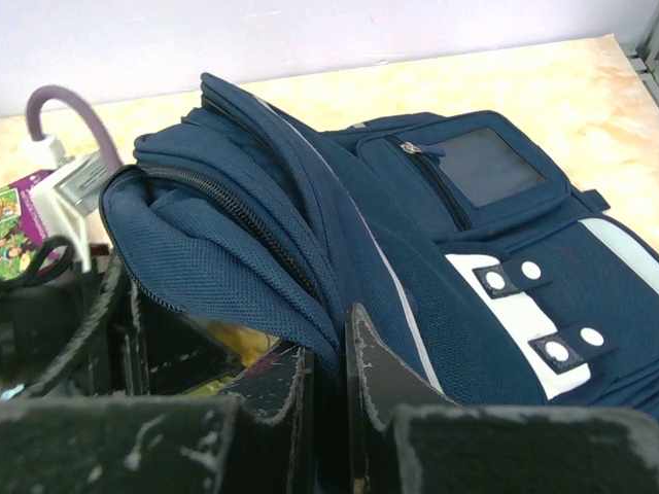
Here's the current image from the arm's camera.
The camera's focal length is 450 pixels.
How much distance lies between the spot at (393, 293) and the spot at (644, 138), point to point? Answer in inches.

17.3

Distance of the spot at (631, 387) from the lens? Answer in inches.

11.3

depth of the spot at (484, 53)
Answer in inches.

22.0

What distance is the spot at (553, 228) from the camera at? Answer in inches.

14.6

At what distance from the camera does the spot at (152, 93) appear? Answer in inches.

23.9

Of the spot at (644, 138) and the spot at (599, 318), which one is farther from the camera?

spot at (644, 138)

